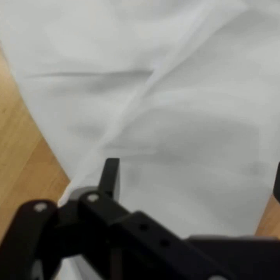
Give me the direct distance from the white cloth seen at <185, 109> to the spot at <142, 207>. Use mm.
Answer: 71mm
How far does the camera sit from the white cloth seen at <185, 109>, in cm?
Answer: 16.7cm
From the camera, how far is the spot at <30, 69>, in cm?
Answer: 17.9cm
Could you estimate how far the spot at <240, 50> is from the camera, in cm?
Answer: 16.3cm
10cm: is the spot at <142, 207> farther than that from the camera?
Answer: yes
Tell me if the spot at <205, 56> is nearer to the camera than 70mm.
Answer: no
